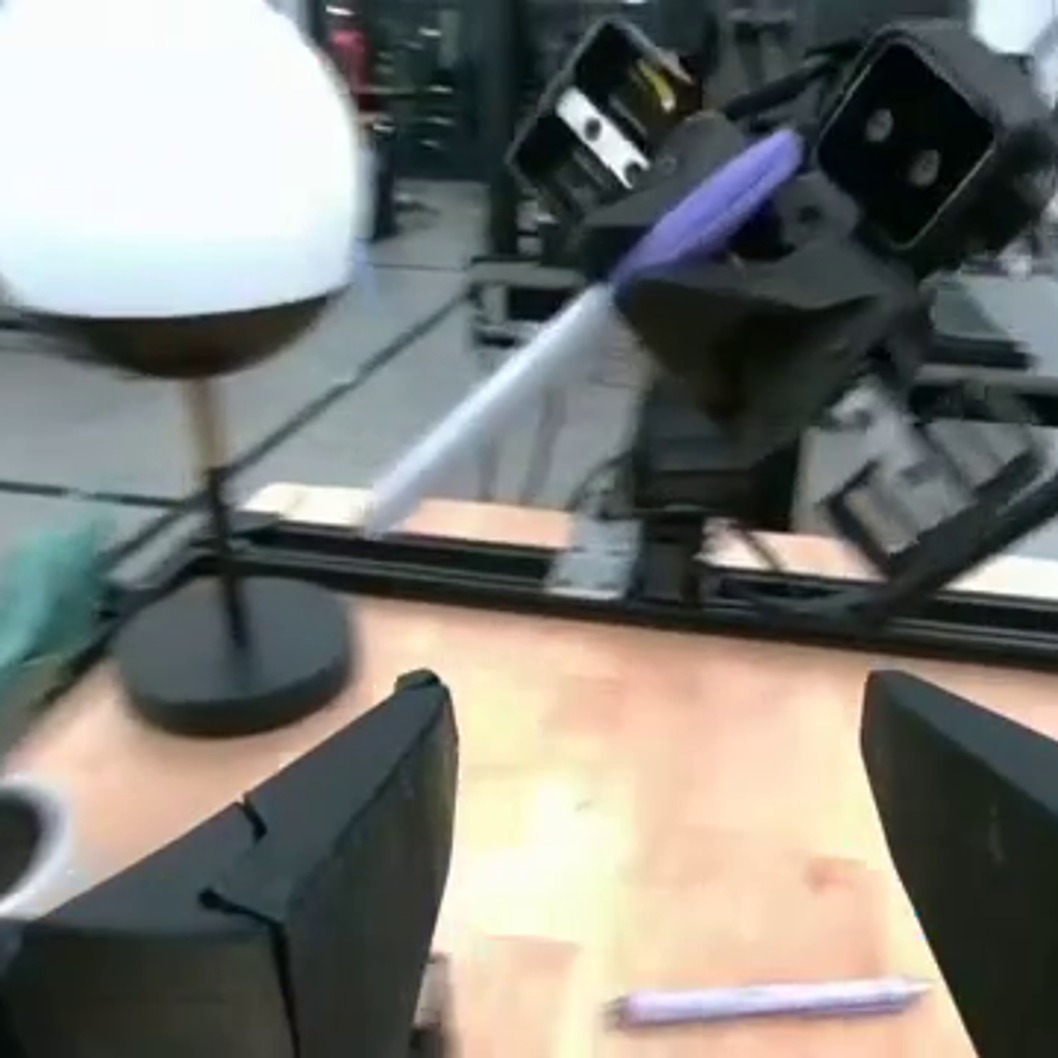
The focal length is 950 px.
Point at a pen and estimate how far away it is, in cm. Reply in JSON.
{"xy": [871, 997], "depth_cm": 41.2}
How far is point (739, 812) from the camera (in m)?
0.521
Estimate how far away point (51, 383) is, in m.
3.831
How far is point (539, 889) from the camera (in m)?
0.470
